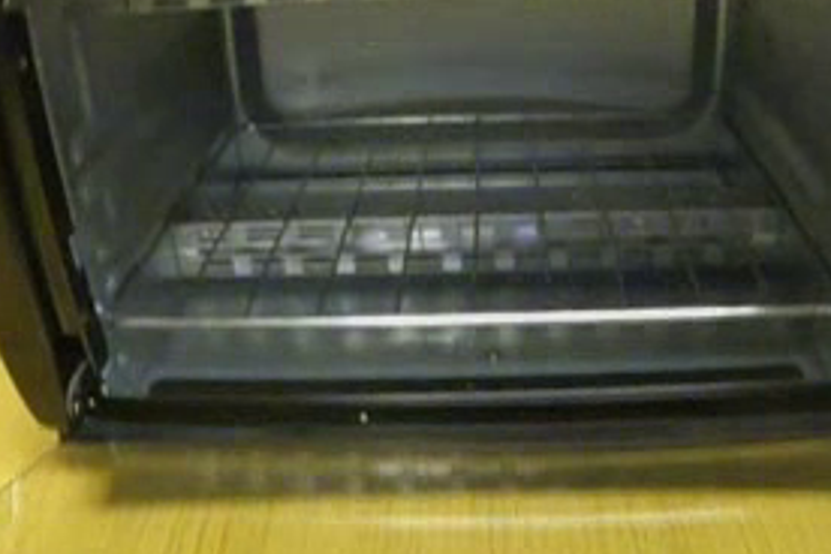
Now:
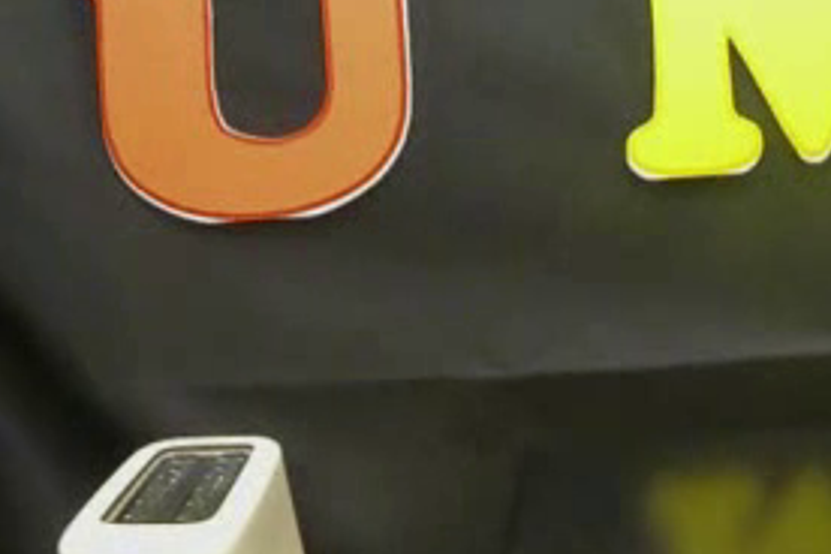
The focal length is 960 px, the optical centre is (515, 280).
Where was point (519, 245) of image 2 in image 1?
out of view
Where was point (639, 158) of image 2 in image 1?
out of view
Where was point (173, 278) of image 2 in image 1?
out of view
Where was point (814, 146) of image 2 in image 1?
out of view
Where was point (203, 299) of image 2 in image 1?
out of view
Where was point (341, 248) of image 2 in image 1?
out of view
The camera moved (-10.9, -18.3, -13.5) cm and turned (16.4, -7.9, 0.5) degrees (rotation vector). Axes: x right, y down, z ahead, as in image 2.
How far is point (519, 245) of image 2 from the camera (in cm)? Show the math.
Same point in image 1: out of view, so can't triangulate
Depth ≈ 72.4 cm
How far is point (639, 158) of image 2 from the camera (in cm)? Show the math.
Same point in image 1: out of view, so can't triangulate
Depth ≈ 72.5 cm
